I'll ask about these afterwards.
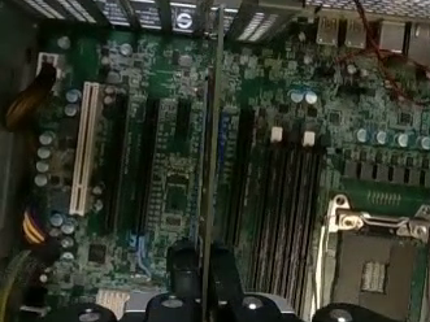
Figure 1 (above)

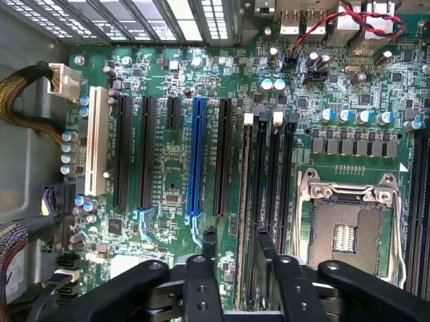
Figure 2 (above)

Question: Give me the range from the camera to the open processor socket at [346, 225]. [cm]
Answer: roughly 19.7 cm

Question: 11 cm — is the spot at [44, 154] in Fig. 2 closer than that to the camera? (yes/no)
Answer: no

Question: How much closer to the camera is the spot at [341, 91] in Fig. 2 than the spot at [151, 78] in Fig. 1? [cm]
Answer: 13.7 cm

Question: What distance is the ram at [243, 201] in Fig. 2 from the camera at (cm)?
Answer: roughly 20.4 cm

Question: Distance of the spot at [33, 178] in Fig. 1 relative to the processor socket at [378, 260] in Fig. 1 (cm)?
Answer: roughly 23.4 cm

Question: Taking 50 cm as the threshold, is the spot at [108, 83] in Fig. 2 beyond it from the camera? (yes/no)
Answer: no

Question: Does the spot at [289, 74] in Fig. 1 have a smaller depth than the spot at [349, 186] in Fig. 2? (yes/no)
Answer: no

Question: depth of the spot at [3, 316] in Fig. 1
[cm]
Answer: roughly 25.6 cm

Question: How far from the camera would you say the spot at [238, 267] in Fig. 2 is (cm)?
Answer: roughly 20.6 cm

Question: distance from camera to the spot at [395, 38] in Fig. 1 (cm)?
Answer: roughly 31.5 cm

